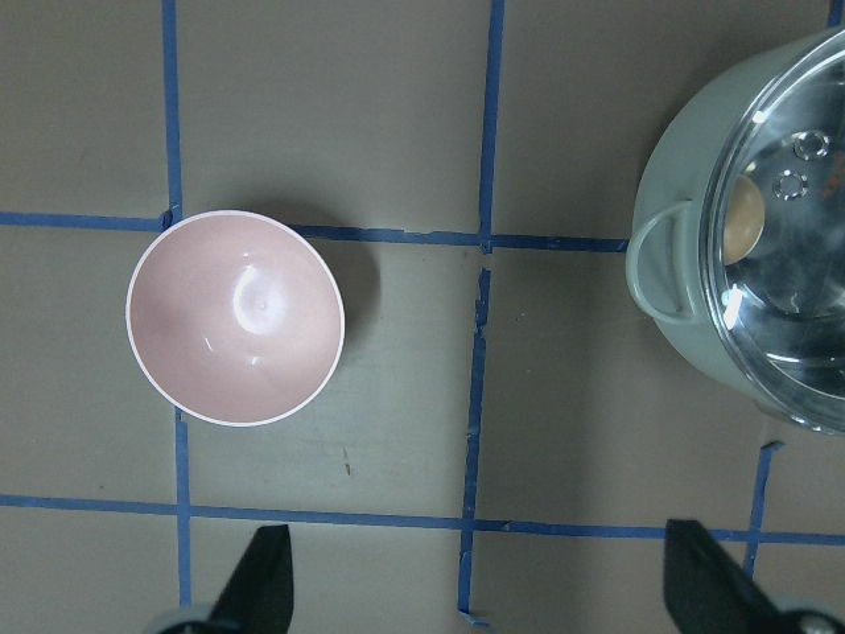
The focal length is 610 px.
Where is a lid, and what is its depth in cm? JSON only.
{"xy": [773, 231], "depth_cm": 42.8}
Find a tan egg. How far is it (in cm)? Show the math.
Location: (746, 210)
Edges: (739, 261), (750, 180)
Size in pixels = √((750 − 739)² + (261 − 180)²) = 82 px
Physical size ≈ 5.2 cm
Depth = focal length × physical size ÷ size in pixels = 610 × 5.2 ÷ 82 = 38.7 cm
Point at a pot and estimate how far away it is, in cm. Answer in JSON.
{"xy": [761, 303], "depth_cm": 43.4}
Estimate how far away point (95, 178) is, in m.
0.465
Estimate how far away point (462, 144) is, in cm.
45.7
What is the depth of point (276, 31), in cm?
44.4
